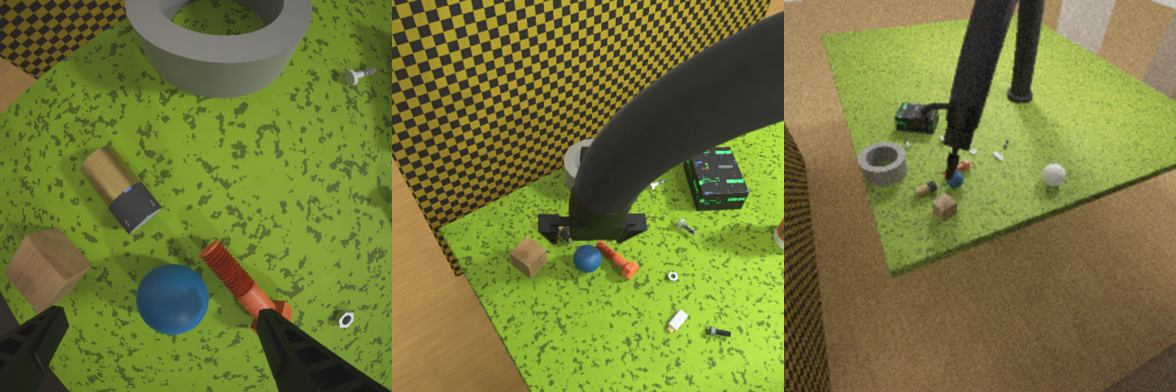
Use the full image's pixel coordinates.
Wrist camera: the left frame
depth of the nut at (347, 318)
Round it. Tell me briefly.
Approximately 6 inches.

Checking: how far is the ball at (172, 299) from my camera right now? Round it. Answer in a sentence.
It's about 5 inches away.

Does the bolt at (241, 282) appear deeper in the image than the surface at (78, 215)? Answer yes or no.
no

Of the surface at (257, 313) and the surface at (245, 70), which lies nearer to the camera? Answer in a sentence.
The surface at (245, 70) is nearer.

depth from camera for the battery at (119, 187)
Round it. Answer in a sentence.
The camera is 5 inches from the battery at (119, 187).

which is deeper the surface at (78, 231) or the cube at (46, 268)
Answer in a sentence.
It's the surface at (78, 231).

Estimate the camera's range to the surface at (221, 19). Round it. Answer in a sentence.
It's about 6 inches away.

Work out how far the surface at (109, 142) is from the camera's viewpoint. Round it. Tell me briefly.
Close to 6 inches.

